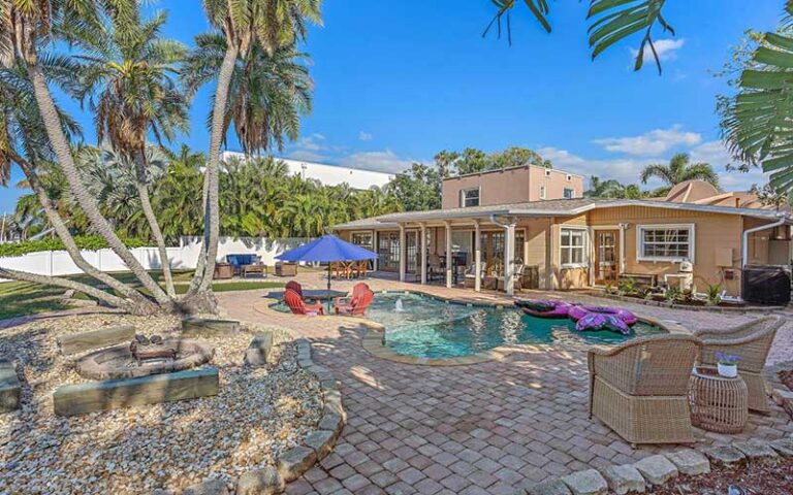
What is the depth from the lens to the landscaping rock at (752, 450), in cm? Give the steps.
Edge pixels: (732, 444), (779, 455)
True size parallel to the image plane ≈ 41.6 cm
Size in the image = √((779 - 732)² + (455 - 444)²) = 48 px
Focal length ≈ 400 px
Depth = focal length × true size / size in the image = 400 × 41.6 / 48 = 346.7 cm
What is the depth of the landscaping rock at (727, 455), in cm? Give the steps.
Edge pixels: (705, 455), (745, 455)
True size parallel to the image plane ≈ 33.5 cm
Size in the image = 745 - 705 = 40 px
Depth = focal length × true size / size in the image = 400 × 33.5 / 40 = 335.0 cm
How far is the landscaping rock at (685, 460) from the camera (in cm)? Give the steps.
Edge pixels: (666, 454), (710, 470)
True size parallel to the image plane ≈ 38.6 cm
Size in the image = √((710 - 666)² + (470 - 454)²) = 47 px
Depth = focal length × true size / size in the image = 400 × 38.6 / 47 = 328.5 cm
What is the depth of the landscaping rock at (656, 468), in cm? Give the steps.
Edge pixels: (643, 476), (671, 461)
True size parallel to the image plane ≈ 25.3 cm
Size in the image = √((671 - 643)² + (476 - 461)²) = 32 px
Depth = focal length × true size / size in the image = 400 × 25.3 / 32 = 316.2 cm
